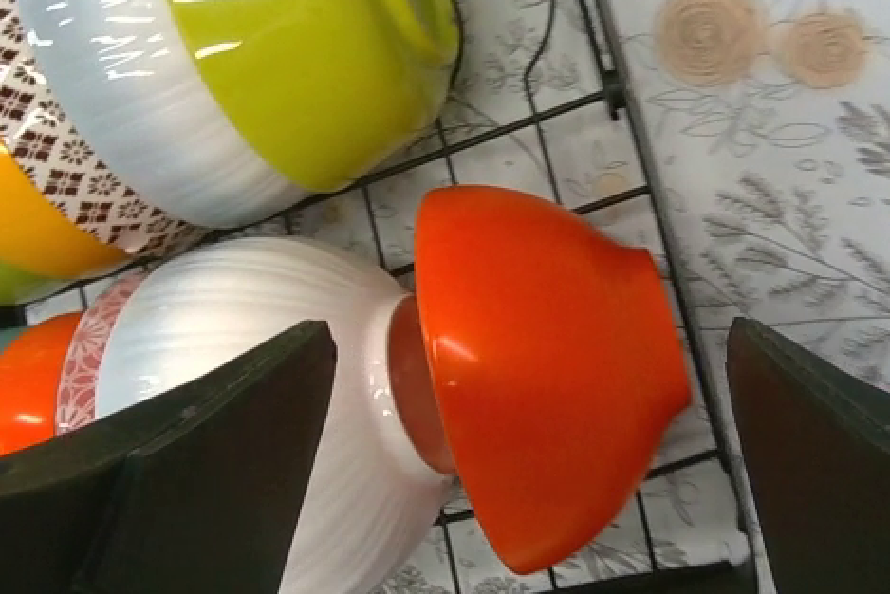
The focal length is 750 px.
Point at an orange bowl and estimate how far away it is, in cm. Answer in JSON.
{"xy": [555, 355], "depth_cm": 16.9}
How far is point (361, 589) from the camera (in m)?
0.206
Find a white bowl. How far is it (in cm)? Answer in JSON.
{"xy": [114, 61], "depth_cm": 19.3}
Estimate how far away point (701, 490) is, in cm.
26.3
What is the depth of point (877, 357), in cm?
25.0
